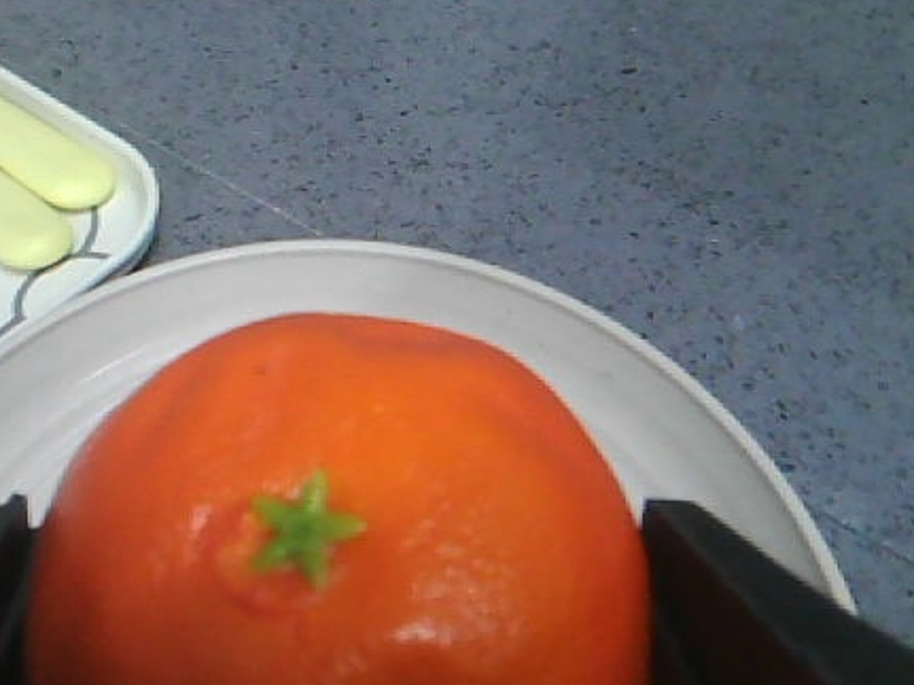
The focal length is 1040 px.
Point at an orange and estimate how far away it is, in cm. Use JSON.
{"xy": [340, 620], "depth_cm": 8.4}
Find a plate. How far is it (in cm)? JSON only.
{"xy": [1, 431], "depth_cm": 22.7}
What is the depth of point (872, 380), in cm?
26.0
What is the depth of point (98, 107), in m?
0.328
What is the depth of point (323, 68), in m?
0.343
